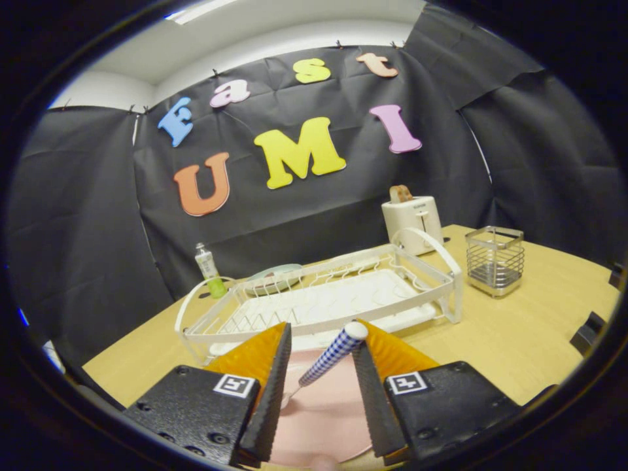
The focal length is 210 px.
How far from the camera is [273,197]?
87.0 cm

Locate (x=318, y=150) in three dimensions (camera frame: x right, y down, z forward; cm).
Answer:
(1.6, -42.4, 85.2)

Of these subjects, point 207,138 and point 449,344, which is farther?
point 207,138

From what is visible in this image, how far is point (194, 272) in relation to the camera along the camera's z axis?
3.014 feet

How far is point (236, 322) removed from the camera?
402 mm

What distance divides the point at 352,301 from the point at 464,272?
0.834 ft

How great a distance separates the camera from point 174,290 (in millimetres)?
892

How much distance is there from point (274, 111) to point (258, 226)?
0.644 metres

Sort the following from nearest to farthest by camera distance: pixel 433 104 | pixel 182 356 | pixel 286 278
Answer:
pixel 182 356 < pixel 286 278 < pixel 433 104

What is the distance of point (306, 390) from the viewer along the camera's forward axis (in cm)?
17.9

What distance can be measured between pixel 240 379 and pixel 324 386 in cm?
18.2

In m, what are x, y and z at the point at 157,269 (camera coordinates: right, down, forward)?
(-0.824, 0.200, 0.869)

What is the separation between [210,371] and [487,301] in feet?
1.217

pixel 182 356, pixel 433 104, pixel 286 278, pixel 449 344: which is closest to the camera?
pixel 449 344

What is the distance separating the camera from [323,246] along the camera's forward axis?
0.875 metres

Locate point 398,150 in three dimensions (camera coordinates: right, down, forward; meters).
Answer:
(0.375, -0.441, 0.825)

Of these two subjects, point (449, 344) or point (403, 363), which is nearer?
point (403, 363)

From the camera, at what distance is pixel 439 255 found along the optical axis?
1.633ft

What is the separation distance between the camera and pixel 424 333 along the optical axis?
23.4cm

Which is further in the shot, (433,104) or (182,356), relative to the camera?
(433,104)

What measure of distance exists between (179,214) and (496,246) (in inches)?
44.79

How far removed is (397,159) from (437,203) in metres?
0.291

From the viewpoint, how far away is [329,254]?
0.875 meters
